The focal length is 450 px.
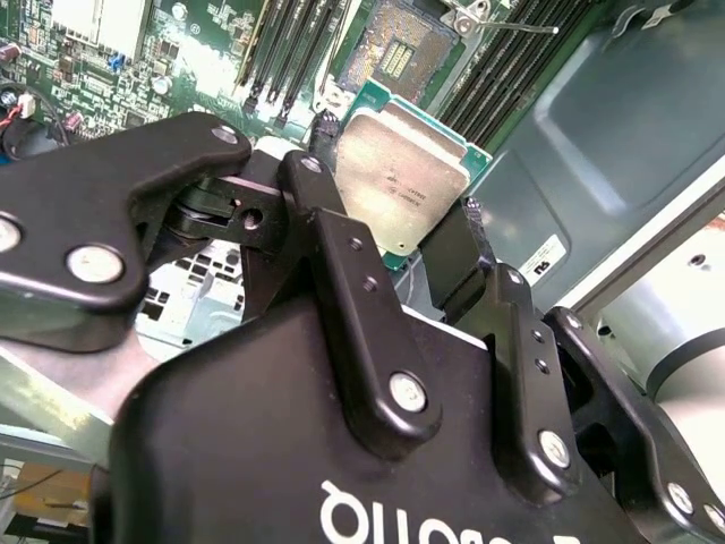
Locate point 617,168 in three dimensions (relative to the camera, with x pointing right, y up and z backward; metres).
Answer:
(0.121, 0.048, -0.208)

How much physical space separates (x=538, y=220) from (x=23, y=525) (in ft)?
8.588

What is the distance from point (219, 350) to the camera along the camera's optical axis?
0.067 meters

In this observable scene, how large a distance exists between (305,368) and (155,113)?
27.4 centimetres

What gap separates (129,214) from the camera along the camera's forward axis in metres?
0.073

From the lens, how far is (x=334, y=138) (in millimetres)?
141

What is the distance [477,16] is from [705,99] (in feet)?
0.415

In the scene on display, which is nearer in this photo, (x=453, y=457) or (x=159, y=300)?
(x=453, y=457)

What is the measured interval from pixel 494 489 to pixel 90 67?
12.32 inches

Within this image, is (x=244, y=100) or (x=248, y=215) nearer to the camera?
(x=248, y=215)

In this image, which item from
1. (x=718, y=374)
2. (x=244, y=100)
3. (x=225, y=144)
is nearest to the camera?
(x=225, y=144)

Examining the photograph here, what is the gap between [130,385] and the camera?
6.4 cm

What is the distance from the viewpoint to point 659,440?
0.322 feet

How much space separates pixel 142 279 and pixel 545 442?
7.0 centimetres

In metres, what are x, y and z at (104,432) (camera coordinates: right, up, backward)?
(-0.035, -0.022, -0.060)

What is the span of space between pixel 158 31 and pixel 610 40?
0.256 meters

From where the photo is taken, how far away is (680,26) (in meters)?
0.206

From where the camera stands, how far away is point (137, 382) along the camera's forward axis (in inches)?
2.51

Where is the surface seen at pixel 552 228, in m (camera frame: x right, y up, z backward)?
(0.099, 0.022, -0.230)

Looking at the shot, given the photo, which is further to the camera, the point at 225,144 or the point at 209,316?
the point at 209,316

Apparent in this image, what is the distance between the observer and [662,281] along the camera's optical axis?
0.357m

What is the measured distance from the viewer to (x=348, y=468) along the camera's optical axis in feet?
0.208

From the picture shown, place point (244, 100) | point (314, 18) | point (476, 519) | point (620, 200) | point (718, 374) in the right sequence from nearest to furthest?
1. point (476, 519)
2. point (620, 200)
3. point (314, 18)
4. point (244, 100)
5. point (718, 374)
